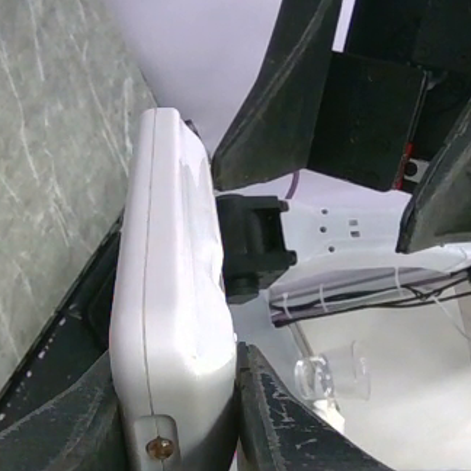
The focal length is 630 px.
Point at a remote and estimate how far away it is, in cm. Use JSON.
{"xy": [170, 292], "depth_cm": 10.9}
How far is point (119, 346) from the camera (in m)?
0.104
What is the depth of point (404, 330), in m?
0.979
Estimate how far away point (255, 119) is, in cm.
21.3
